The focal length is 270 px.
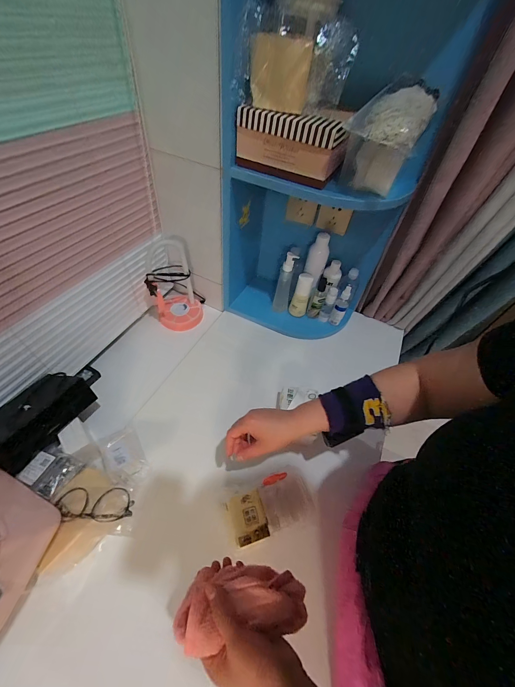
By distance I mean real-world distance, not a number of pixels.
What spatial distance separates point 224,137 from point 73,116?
0.850 feet

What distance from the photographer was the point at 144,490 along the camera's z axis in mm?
531

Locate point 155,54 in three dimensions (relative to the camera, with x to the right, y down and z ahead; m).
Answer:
(-0.237, -0.674, 0.635)

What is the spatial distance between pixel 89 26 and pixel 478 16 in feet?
1.96

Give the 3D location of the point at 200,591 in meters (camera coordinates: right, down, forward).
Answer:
(-0.066, 0.284, 0.313)

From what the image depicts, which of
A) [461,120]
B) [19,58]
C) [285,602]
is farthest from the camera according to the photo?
[461,120]

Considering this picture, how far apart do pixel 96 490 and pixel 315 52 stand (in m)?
0.79

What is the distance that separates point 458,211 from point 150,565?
90.9cm

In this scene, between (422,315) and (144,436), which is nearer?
(144,436)

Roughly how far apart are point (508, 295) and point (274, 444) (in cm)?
65.8

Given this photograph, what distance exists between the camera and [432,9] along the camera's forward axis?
0.36 m

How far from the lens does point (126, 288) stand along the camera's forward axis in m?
0.72

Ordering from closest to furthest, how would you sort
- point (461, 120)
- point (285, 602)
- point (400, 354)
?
point (285, 602)
point (461, 120)
point (400, 354)

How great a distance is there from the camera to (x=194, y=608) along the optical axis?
29.9 centimetres

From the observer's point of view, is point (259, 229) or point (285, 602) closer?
point (285, 602)

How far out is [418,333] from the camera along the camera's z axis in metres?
0.85

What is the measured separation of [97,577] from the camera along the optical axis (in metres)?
0.46

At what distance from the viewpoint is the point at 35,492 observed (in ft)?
1.47

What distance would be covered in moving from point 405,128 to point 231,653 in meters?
0.69

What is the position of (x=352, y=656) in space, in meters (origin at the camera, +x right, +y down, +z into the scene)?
(0.123, 0.407, 0.354)

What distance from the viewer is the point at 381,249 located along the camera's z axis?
711 mm

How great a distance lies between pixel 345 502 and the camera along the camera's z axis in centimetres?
55.8

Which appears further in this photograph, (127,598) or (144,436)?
(144,436)
